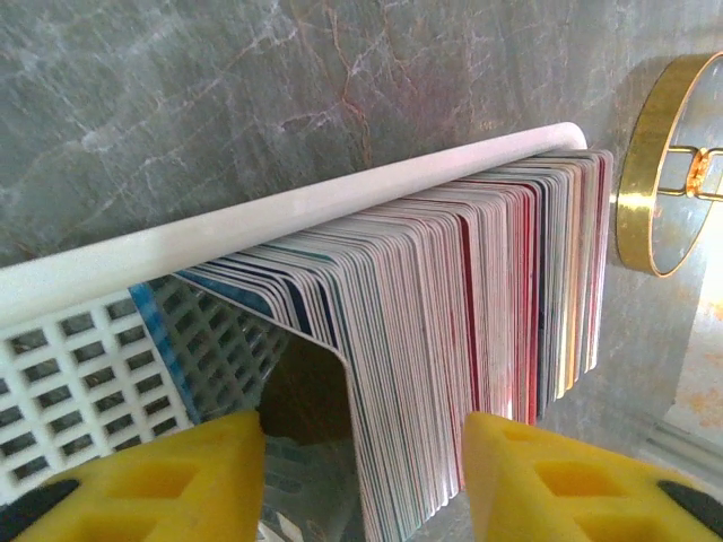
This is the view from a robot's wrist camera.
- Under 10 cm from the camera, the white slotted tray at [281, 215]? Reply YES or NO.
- YES
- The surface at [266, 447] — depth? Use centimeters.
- around 9.3 cm
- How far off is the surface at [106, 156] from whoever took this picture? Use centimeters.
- around 9.8 cm
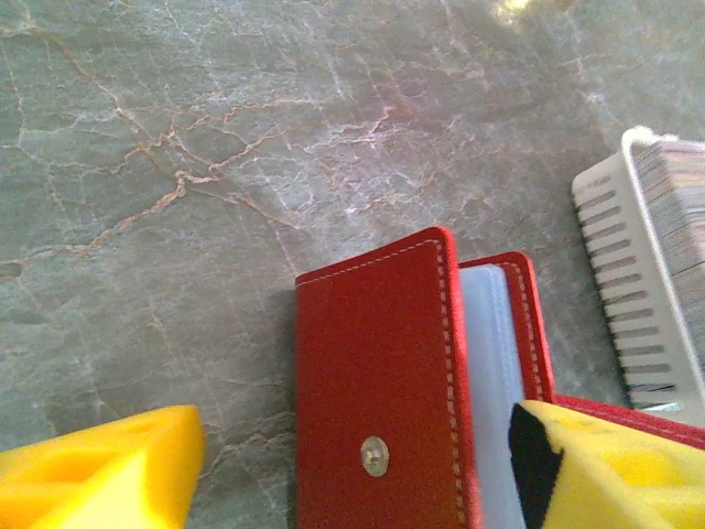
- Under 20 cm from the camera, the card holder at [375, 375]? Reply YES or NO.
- YES
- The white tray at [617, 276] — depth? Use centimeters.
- around 24.0 cm
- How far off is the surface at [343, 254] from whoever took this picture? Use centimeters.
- around 17.3 cm
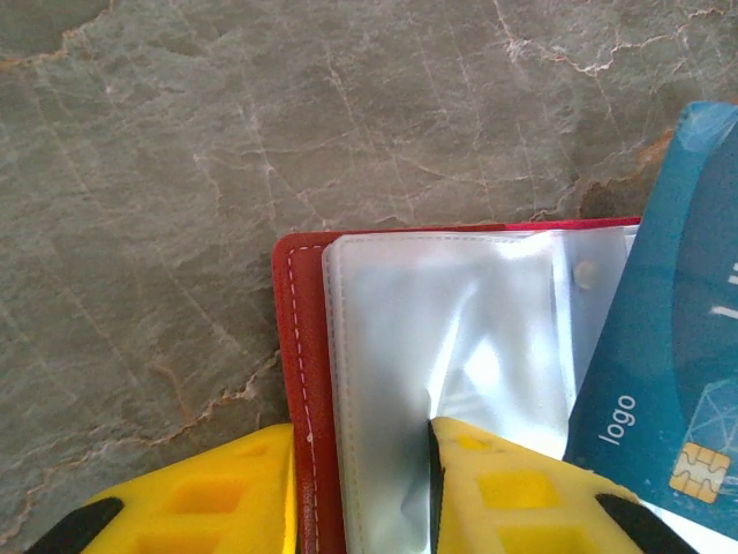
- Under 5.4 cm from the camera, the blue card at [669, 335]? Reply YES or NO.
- NO
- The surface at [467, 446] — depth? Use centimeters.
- around 7.9 cm
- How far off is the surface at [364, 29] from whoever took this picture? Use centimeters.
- around 10.7 cm
